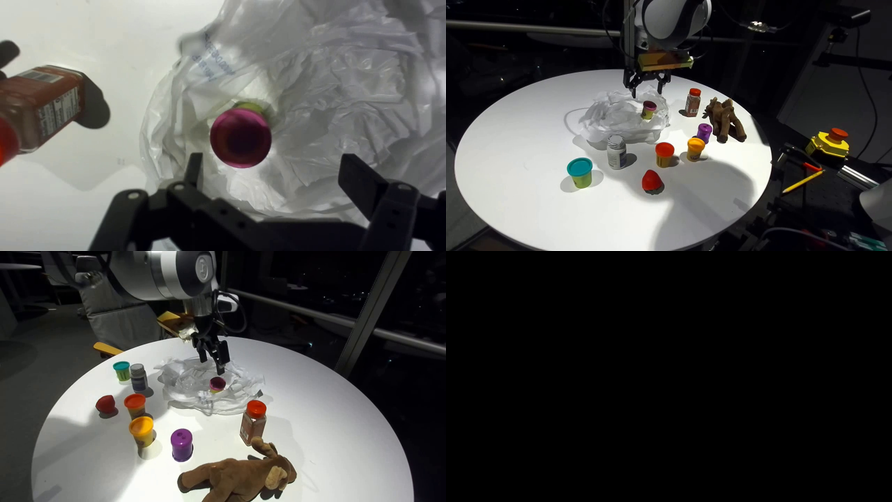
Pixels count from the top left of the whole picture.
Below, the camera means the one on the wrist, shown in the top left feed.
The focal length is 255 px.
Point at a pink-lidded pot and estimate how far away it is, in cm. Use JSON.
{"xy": [240, 137], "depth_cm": 20.8}
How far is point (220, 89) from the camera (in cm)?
20.6
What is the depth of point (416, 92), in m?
0.222
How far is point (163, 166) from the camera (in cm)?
21.7
